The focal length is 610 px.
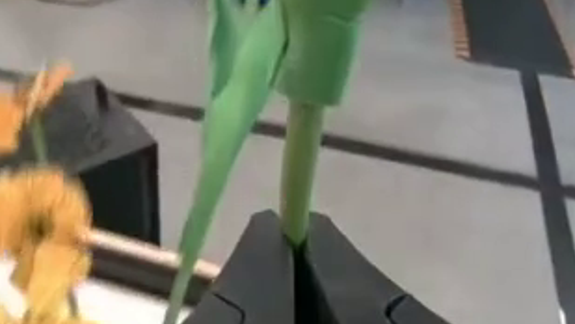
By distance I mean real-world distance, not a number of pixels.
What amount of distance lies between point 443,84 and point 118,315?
2.061m

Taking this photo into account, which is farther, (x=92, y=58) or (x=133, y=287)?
(x=92, y=58)

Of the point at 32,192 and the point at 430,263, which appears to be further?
the point at 430,263

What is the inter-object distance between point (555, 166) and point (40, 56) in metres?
1.791

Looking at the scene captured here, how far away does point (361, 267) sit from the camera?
8.3 centimetres

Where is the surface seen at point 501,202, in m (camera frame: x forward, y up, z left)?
(1.851, -0.117, -0.630)

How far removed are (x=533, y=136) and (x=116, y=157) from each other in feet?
5.267

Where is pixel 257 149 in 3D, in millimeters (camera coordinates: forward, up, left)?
(1909, 39, 100)

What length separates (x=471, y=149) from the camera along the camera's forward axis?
202.8 centimetres

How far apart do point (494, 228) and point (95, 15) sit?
5.444 feet

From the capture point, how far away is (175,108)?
1940 mm

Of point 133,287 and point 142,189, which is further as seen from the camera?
point 142,189

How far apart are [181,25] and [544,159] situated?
141.1 cm

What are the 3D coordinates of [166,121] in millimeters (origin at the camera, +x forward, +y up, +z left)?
(1897, 129, 391)

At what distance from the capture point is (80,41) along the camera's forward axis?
85.86 inches

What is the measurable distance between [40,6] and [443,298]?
6.171ft

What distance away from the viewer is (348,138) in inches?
78.98

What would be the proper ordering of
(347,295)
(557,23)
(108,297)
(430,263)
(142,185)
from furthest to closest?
1. (557,23)
2. (430,263)
3. (142,185)
4. (108,297)
5. (347,295)

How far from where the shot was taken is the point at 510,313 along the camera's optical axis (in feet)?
5.027

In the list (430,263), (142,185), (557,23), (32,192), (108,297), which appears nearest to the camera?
(32,192)

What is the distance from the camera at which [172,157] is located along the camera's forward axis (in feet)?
5.825

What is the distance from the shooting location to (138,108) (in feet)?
6.293

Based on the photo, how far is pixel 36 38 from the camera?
216.3 centimetres
